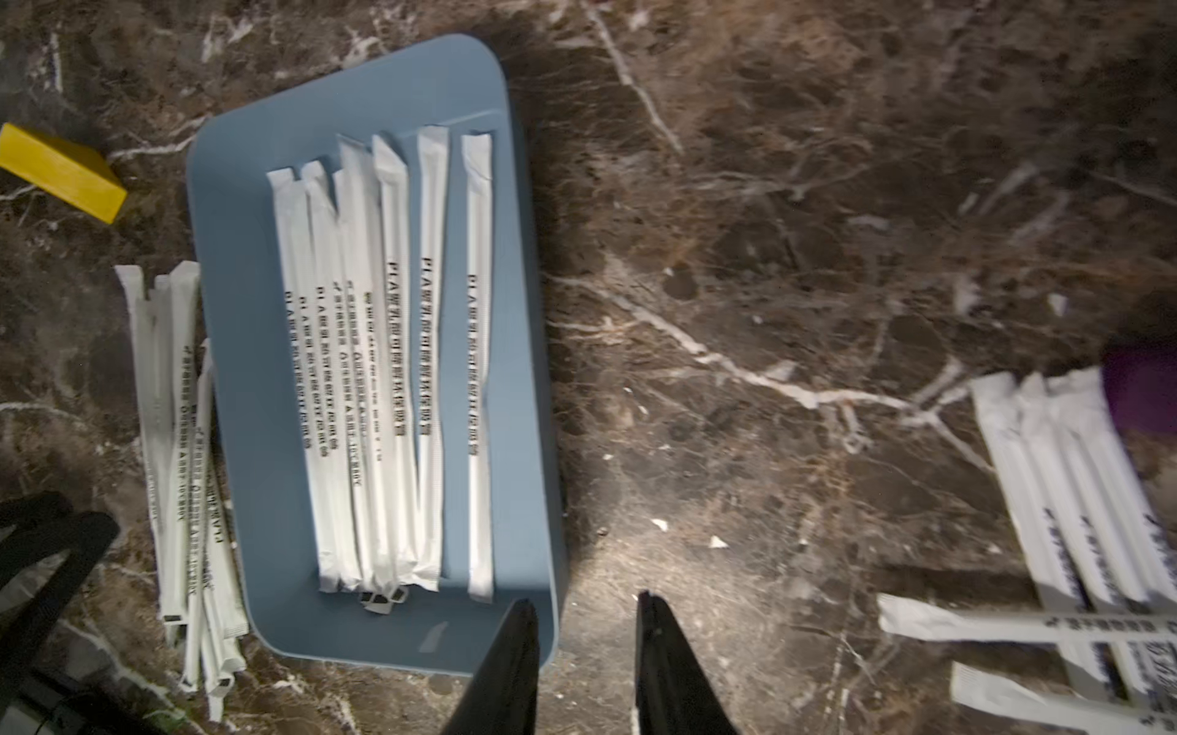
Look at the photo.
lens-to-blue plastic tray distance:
19.6 centimeters
